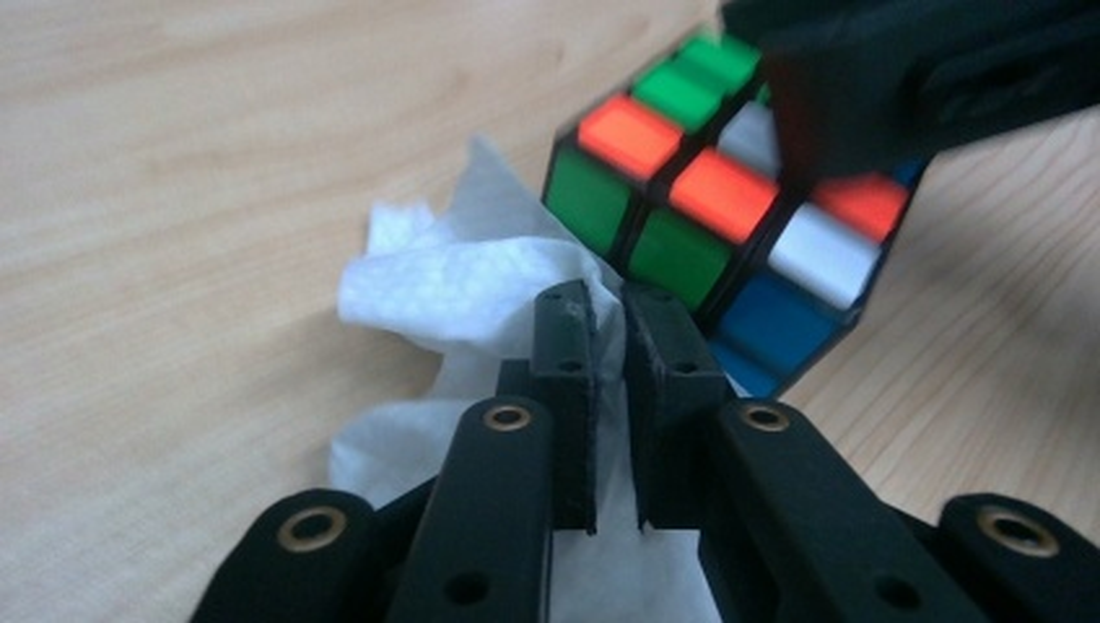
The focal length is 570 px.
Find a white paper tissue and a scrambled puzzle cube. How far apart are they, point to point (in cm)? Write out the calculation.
White paper tissue: pixel (444, 281), depth ≈ 9.3 cm
Scrambled puzzle cube: pixel (665, 193), depth ≈ 9.4 cm
Offset in the image plane ≈ 4.0 cm
Depth offset = 9.4 - 9.3 = 0.1 cm
Total distance = sqrt(offset in the image plane^2 + depth offset^2) = sqrt(4.0^2 + 0.1^2) = 4.0 cm
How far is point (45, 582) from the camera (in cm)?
9.3
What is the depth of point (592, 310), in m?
0.09
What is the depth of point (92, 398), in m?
0.11
